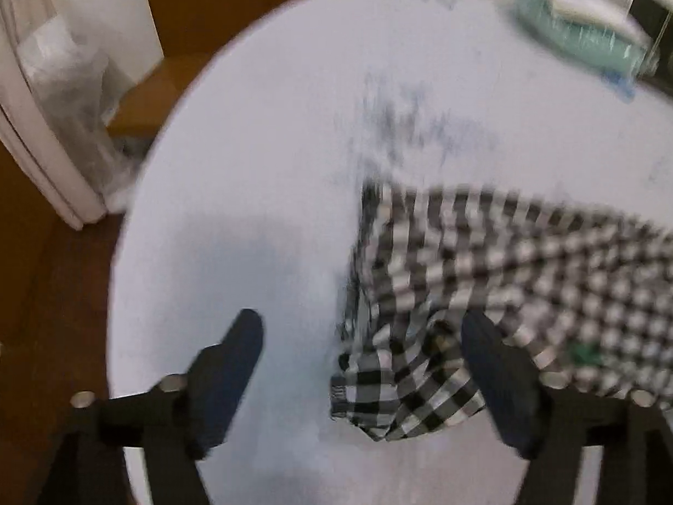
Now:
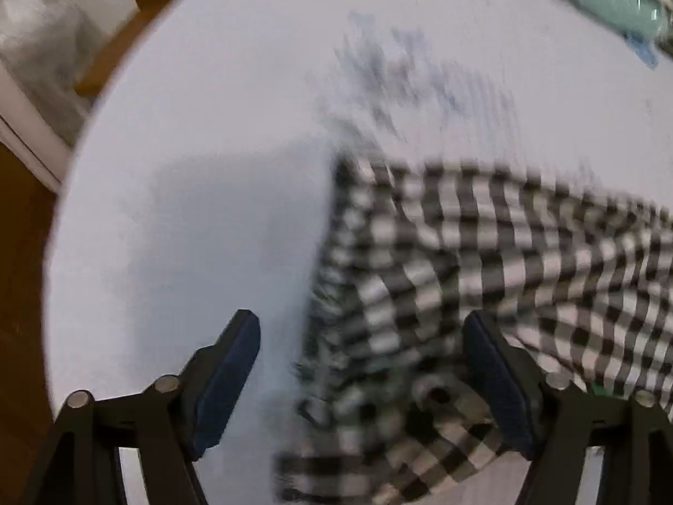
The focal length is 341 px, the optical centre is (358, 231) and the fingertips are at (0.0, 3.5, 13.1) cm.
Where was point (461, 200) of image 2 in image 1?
[456, 215]
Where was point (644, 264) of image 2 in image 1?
[609, 255]
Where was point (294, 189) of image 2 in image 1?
[327, 210]
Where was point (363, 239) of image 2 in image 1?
[385, 241]
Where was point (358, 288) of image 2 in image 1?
[384, 270]
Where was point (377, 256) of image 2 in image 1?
[396, 250]
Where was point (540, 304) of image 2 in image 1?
[520, 282]
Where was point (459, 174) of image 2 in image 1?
[454, 197]
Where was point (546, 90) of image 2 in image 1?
[528, 128]
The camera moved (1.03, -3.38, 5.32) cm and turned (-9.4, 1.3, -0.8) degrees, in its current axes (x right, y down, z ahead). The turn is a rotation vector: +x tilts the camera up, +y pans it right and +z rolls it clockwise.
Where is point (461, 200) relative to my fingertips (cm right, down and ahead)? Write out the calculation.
Match in image 1: (456, 215)
Lens distortion: small
With the camera's turn undone = (456, 215) rotated by (9.4, -1.3, 0.8) degrees = (450, 160)
Shift in y = 160 - 200 = -40 px
Pixels from centre = 160 - 231 = -71 px
Depth = (focal length × move down - pixels from centre × move ahead) / shift = (341 × (-3.38) - (-71) × 5.32) / (-40) = (-1152.58 - (-377.72)) / (-40) = -774.86 / (-40) = 19.4 cm
Right of the camera ≈ 6.0 cm
Down from the camera ≈ -1.8 cm
From the fingertips = (right, down, depth) - fingertips = (6.0, -1.8, 19.4) - (0.0, 3.5, 13.1) = (6.0, -5.3, 6.3) cm
Would the fingertips close on that exact spot? no
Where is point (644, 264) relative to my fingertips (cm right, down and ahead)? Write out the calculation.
Match in image 1: (609, 255)
Lens distortion: large, but it has little effect on this depth
With the camera's turn undone = (609, 255) rotated by (9.4, -1.3, 0.8) degrees = (598, 202)
Shift in y = 202 - 264 = -62 px
Pixels from centre = 202 - 231 = -29 px
Depth = (focal length × move down - pixels from centre × move ahead) / shift = (341 × (-3.38) - (-29) × 5.32) / (-62) = (-1152.58 - (-154.28)) / (-62) = -998.3 / (-62) = 16.1 cm
Right of the camera ≈ 18.4 cm
Down from the camera ≈ 2.1 cm
From the fingertips = (right, down, depth) - fingertips = (18.4, 2.1, 16.1) - (0.0, 3.5, 13.1) = (18.4, -1.4, 3.0) cm
Would the fingertips close on that exact spot? no
